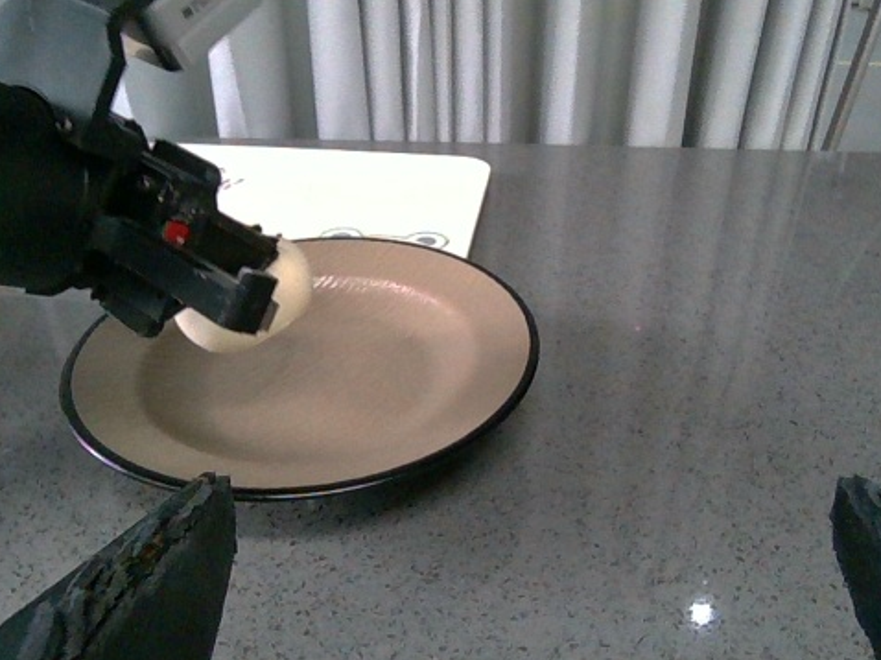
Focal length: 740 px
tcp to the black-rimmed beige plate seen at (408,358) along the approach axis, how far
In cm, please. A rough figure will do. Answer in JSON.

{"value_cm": 25}

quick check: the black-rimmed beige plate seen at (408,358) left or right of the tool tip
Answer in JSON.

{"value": "left"}

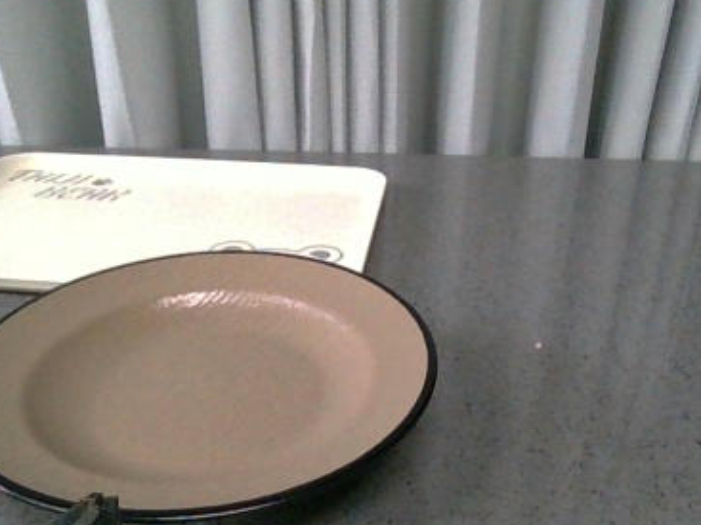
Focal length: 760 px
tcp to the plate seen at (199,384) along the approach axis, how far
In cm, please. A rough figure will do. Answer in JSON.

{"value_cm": 25}

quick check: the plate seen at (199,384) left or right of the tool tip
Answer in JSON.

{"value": "left"}

